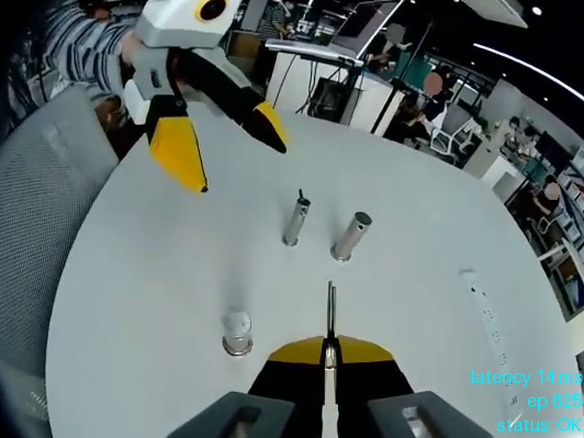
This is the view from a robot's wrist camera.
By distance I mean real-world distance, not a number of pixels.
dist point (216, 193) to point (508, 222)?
35.3 in

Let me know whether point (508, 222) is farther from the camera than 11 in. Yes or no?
Yes

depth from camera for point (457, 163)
114.1 in

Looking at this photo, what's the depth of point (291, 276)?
9.4 in

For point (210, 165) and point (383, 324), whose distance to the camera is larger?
Point (210, 165)

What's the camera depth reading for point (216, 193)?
11.5 in

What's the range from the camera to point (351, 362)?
3.0 in

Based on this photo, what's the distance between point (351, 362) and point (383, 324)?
6.8 in

